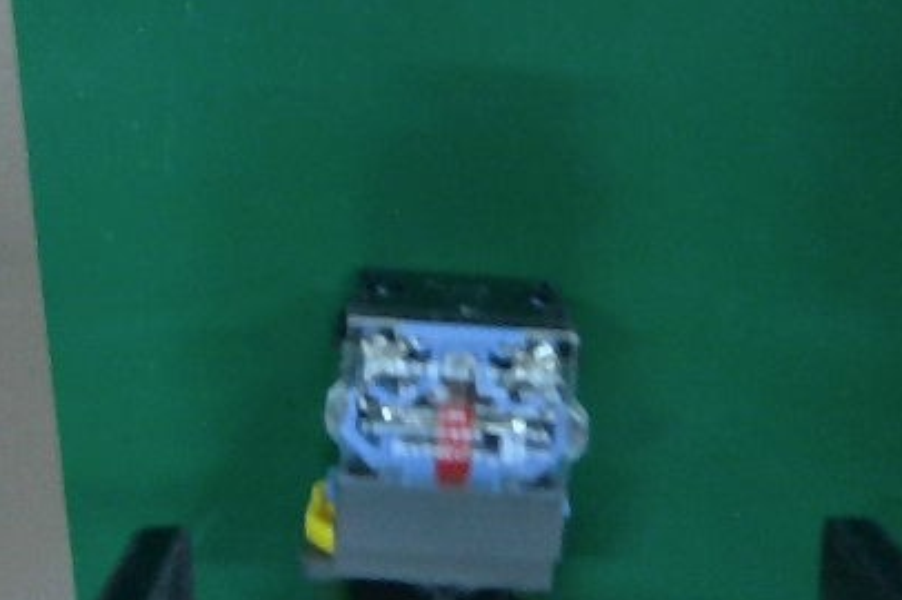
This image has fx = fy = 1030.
Please estimate the fingertips' distance from the button at pixel (x=452, y=450). Round it. Spell it out. -> One inch
